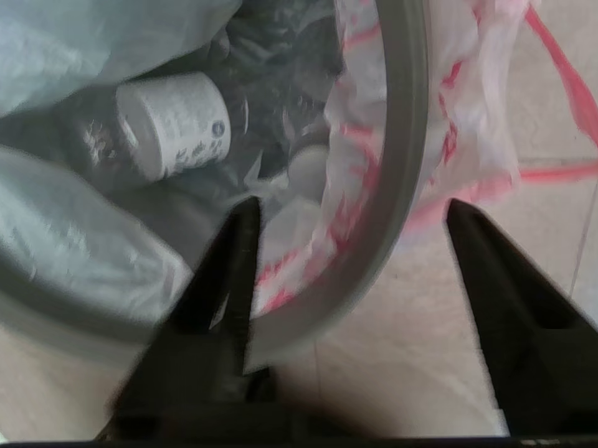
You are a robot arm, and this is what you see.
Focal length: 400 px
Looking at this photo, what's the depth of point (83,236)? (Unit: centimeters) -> Depth: 20.4 centimeters.
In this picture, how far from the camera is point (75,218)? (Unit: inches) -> Maybe 8.0 inches.
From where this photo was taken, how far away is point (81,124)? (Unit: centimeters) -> I'd estimate 21.6 centimeters.
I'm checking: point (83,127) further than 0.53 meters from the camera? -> No.
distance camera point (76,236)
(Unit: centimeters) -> About 20.3 centimeters.
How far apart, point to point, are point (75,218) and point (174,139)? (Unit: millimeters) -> About 76 millimeters.
